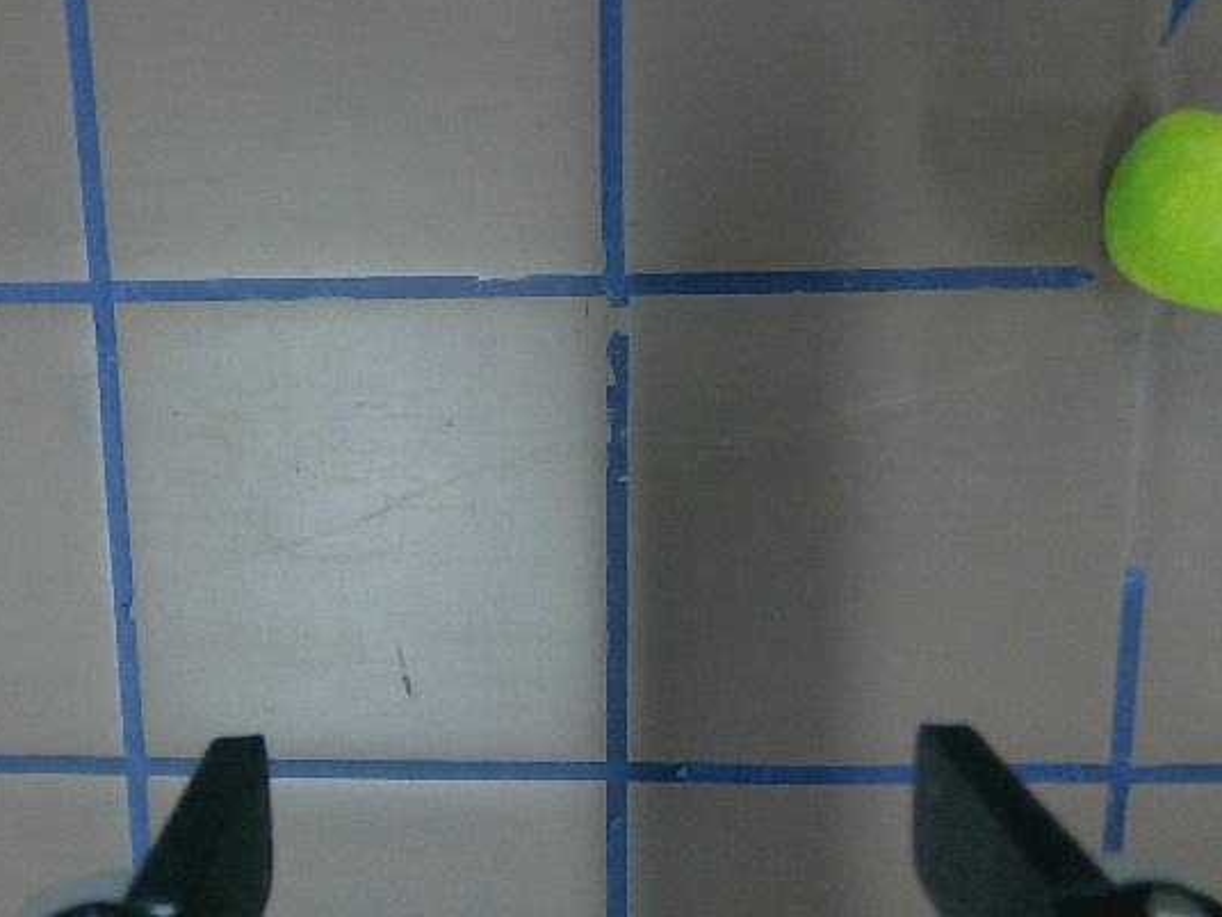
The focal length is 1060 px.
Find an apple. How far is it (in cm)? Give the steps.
Location: (1168, 185)
Edge pixels: (1165, 117), (1165, 297)
Size in the image = 297 - 117 = 180 px
Real size ≈ 7.2 cm
Distance from the camera = focal length · real size / size in the image = 1060 · 7.2 / 180 = 42.4 cm
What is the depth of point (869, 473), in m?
0.485
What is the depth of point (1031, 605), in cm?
49.1
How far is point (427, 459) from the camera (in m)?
0.496
